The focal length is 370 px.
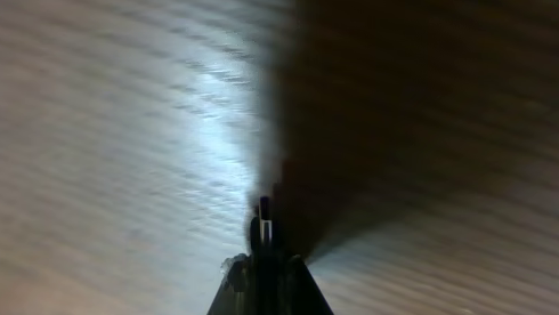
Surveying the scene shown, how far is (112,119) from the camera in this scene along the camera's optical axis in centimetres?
8.4

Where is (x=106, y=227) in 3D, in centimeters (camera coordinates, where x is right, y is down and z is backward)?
(-5.0, 2.0, -10.5)

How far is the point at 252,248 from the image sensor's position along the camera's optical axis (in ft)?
0.313

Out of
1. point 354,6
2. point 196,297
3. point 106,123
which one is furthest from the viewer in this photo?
point 196,297

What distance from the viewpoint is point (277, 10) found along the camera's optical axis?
6.5cm

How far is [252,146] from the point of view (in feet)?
0.269

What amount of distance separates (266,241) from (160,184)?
0.099ft

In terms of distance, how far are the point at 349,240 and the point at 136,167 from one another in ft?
0.183

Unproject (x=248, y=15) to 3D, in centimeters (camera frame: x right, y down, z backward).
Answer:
(-0.6, -2.6, -6.6)

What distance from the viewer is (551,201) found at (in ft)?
0.255

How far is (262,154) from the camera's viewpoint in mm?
83

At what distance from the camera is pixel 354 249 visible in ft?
0.308

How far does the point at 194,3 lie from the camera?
0.067 metres

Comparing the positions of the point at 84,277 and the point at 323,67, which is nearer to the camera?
the point at 323,67

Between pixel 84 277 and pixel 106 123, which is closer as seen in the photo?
pixel 106 123

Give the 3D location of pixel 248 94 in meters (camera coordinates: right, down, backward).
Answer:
(-0.006, -0.013, -0.075)

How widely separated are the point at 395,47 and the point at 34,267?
0.132m

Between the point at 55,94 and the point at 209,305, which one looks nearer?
the point at 55,94

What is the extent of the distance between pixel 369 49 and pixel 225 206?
50mm

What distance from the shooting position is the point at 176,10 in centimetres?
6.8

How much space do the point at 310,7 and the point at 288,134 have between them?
0.026m

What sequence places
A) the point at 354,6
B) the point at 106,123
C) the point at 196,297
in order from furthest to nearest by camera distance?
the point at 196,297 > the point at 106,123 > the point at 354,6
